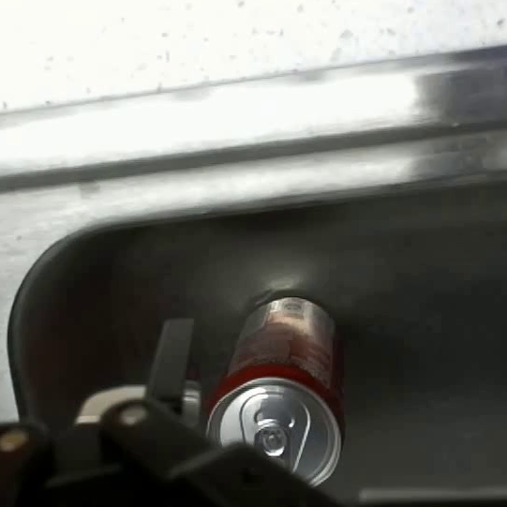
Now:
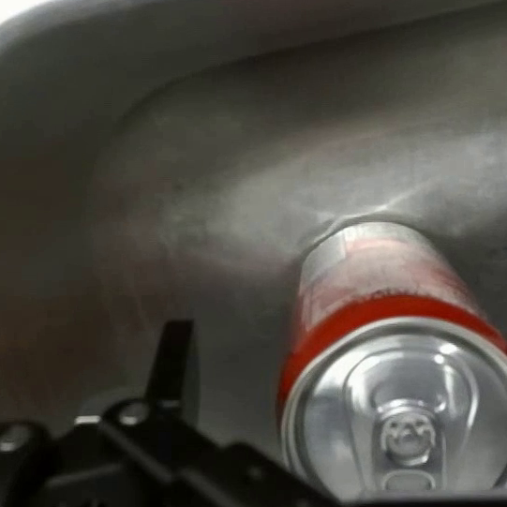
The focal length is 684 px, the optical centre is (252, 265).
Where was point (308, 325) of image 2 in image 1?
[230, 371]
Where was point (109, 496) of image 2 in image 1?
on the gripper
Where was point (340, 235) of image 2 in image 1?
[270, 305]
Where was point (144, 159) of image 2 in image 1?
[149, 247]
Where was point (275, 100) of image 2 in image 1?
[234, 217]
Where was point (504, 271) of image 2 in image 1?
[378, 335]
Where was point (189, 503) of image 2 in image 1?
on the gripper
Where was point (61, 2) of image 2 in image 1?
[109, 224]
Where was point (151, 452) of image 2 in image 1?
on the gripper
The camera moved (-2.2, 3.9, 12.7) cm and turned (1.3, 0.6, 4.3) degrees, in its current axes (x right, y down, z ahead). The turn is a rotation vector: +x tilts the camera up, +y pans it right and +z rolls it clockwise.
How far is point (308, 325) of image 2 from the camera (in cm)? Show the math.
Match in image 1: (230, 371)
Lens distortion: small
With the camera's turn undone = (230, 371) rotated by (-1.3, -0.6, -4.3) degrees = (231, 389)
Shift in x = 231 − 308 = -77 px
Pixels from centre = 231 − 252 = -21 px
Depth = (focal length × move right − pixels from centre × move ahead) ÷ shift = (684 × (-2.2) − (-21) × 12.7) ÷ (-77) = (-1504.8 − (-266.7)) ÷ (-77) = -1238.1 ÷ (-77) = 16.1 cm
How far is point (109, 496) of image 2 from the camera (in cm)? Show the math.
Match in image 1: it moves with the camera, so can't triangulate
Estimated depth ≈ 10.8 cm
